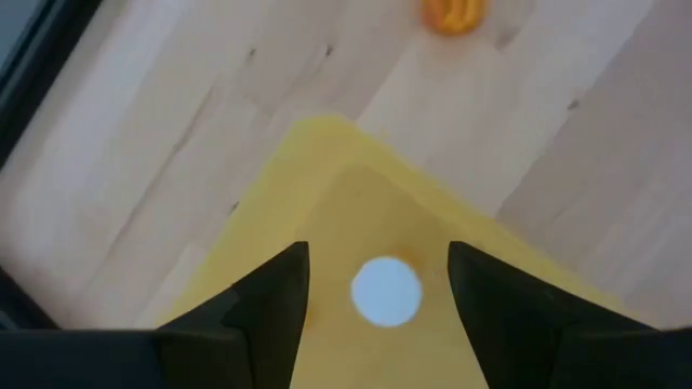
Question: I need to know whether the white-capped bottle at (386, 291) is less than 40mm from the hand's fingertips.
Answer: Yes.

